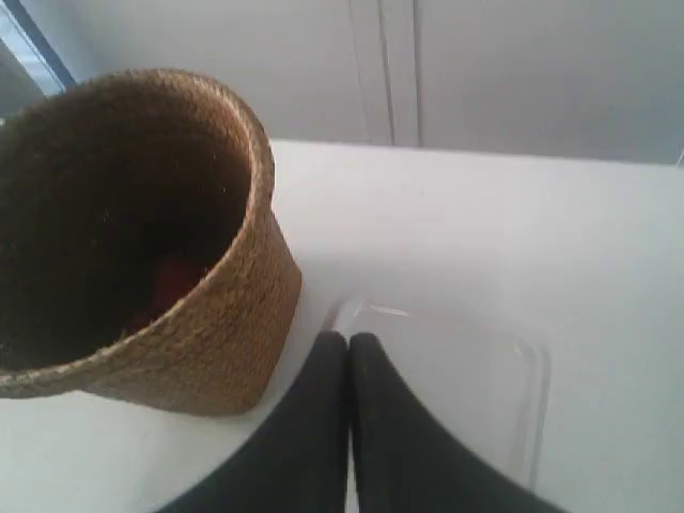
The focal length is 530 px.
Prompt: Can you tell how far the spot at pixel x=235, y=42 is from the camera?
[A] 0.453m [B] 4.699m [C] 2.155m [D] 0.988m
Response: [D] 0.988m

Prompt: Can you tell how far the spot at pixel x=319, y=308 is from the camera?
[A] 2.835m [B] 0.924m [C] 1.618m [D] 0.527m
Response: [D] 0.527m

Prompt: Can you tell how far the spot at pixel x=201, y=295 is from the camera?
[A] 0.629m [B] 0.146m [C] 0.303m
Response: [C] 0.303m

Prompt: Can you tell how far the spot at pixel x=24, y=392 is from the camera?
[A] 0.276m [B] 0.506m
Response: [A] 0.276m

